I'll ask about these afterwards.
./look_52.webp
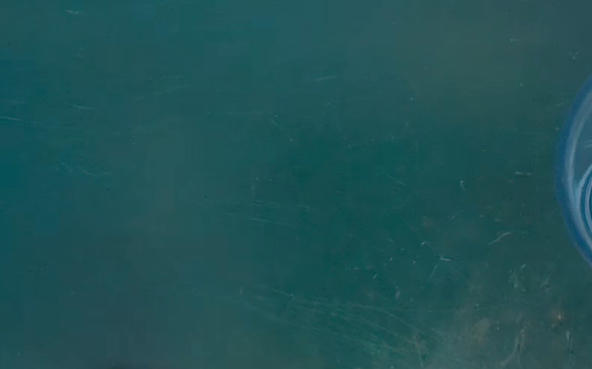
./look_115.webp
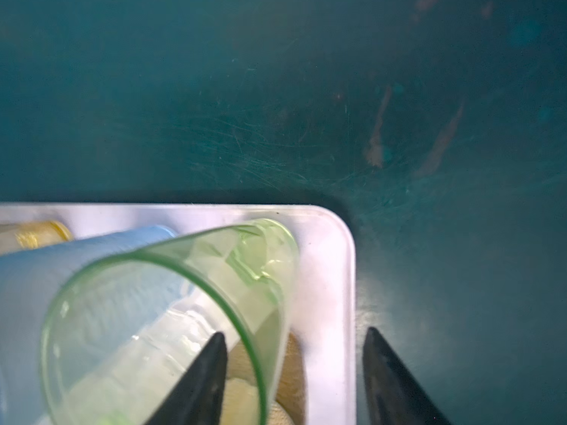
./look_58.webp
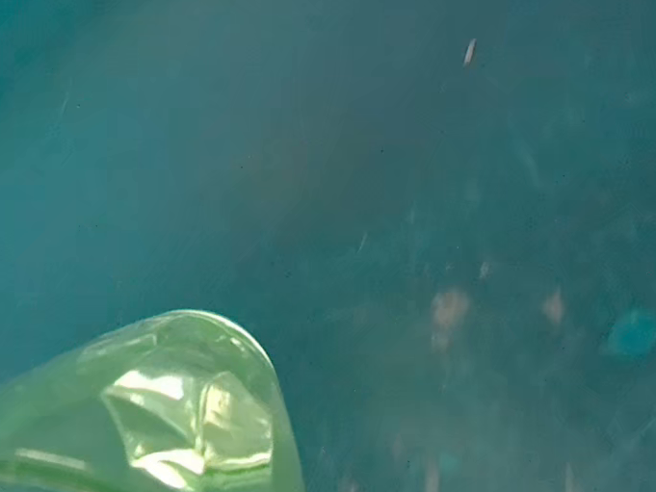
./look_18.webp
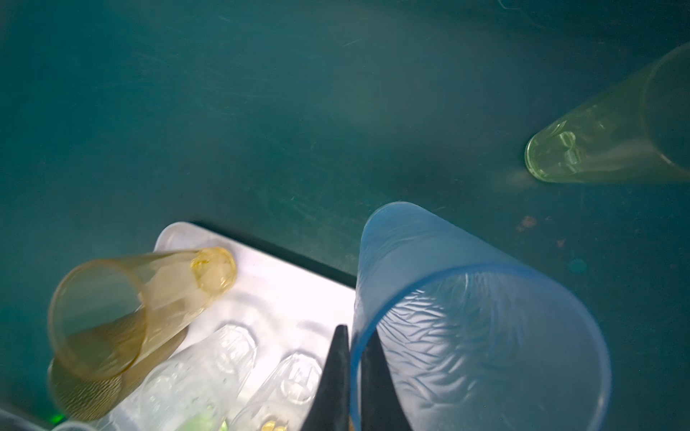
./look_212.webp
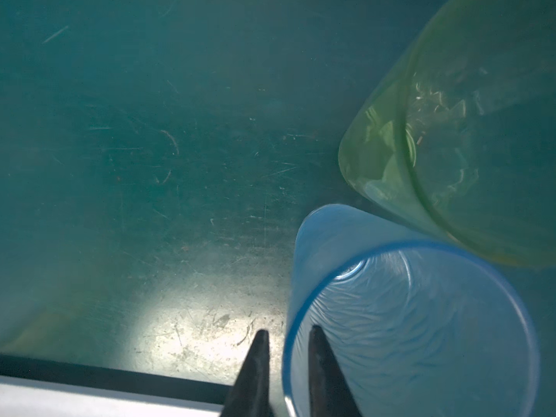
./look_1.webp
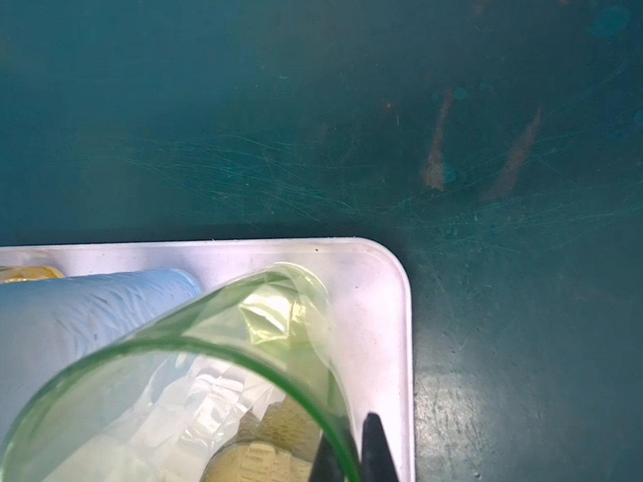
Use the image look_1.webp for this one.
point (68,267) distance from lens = 11.5 in.
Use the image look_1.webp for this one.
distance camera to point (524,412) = 7.9 in.
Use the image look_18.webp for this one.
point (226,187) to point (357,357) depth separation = 9.8 in.
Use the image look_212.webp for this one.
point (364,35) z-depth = 7.7 in.
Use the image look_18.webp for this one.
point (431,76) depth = 11.9 in.
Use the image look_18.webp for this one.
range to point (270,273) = 12.3 in.
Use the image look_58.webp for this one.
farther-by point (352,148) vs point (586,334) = 1.7 in.
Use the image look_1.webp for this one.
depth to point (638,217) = 7.2 in.
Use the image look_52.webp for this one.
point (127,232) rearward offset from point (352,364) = 4.3 in.
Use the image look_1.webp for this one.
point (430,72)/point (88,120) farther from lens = Point (88,120).
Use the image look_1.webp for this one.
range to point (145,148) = 10.7 in.
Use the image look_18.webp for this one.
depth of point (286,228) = 12.4 in.
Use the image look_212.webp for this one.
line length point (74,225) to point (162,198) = 3.2 in.
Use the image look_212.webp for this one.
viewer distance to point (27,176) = 8.8 in.
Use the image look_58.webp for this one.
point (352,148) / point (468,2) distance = 3.0 in.
